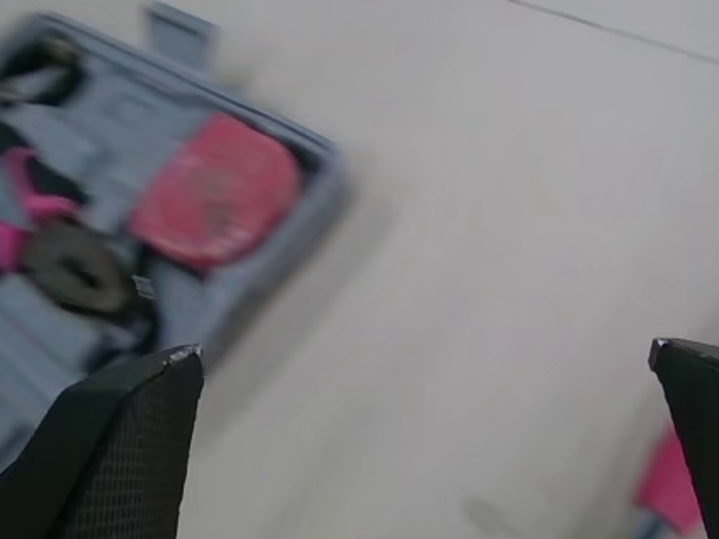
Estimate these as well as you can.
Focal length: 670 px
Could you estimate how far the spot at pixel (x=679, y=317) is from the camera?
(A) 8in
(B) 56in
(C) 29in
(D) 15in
A
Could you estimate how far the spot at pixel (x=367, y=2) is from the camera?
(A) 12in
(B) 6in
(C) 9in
A
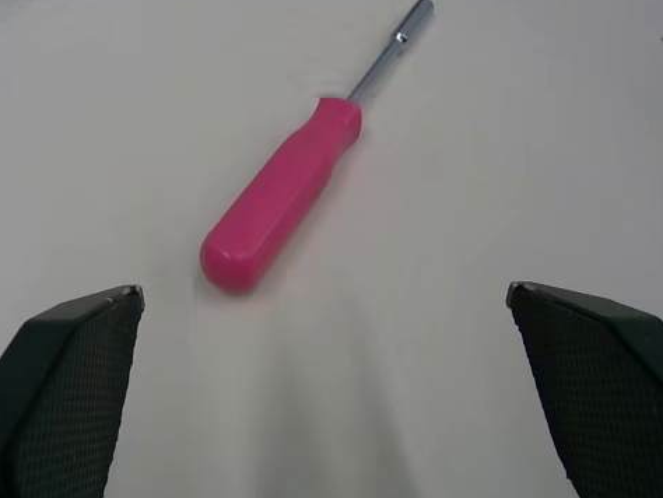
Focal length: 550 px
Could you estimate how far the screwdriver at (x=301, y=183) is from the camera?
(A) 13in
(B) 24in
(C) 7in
C
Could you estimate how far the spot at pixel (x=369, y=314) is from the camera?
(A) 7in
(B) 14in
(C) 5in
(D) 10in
A
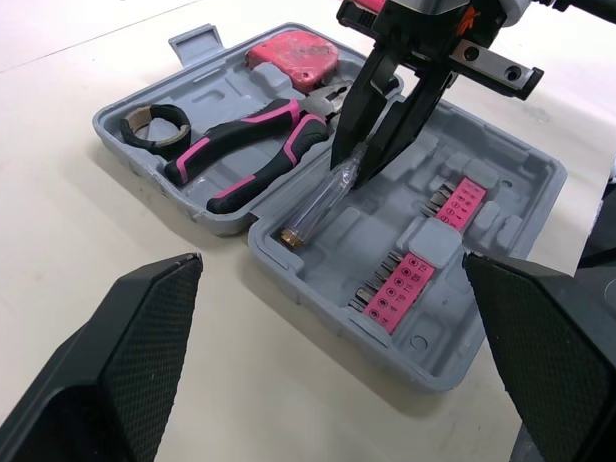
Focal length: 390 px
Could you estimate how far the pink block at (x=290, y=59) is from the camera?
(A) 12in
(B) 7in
A
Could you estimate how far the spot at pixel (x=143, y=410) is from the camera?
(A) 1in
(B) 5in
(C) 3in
C
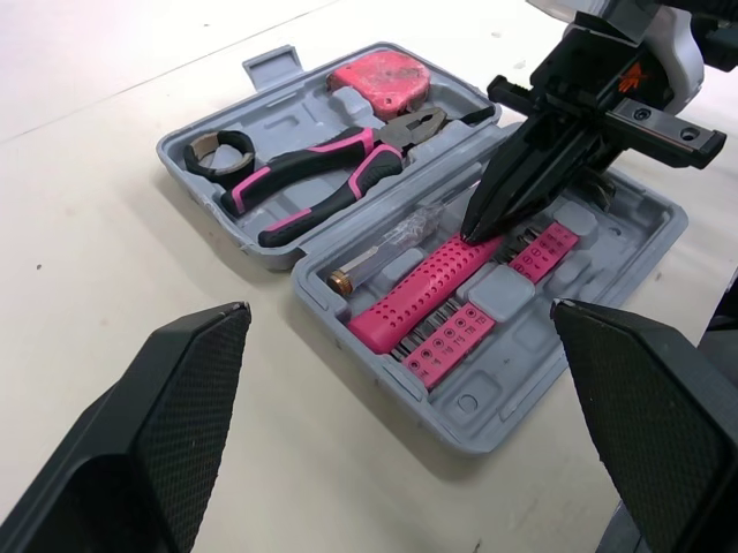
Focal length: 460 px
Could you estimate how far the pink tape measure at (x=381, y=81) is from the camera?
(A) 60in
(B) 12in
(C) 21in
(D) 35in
B
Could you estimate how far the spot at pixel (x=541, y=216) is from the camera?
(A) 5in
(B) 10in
B
